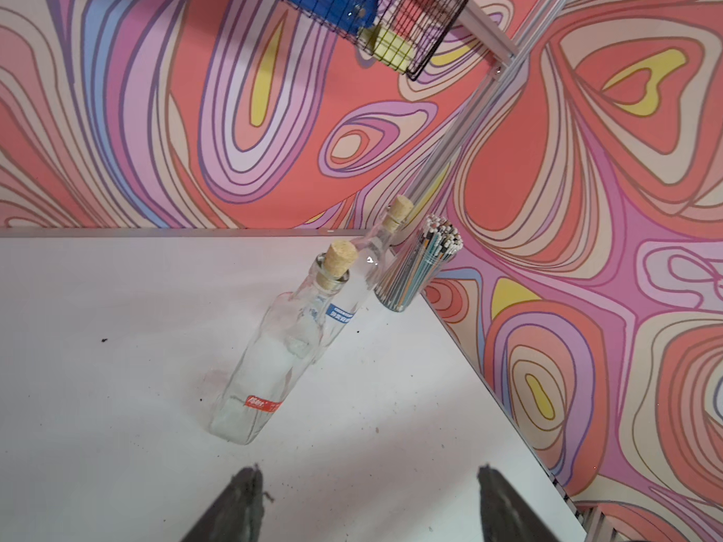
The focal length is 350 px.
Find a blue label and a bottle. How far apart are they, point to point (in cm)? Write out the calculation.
Blue label: at (340, 317), depth ~ 46.1 cm
Bottle: at (285, 343), depth ~ 30.1 cm
Difference across the image ~ 3.7 cm
Depth difference = 46.1 - 30.1 = 16.0 cm
Straight-line distance = sqrt(difference across the image**2 + depth difference**2) = sqrt(3.7**2 + 16.0**2) = 16.4 cm
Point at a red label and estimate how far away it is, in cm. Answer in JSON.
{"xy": [254, 402], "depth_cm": 34.5}
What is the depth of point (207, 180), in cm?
55.1
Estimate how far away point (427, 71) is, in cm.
64.4
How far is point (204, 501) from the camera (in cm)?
35.4
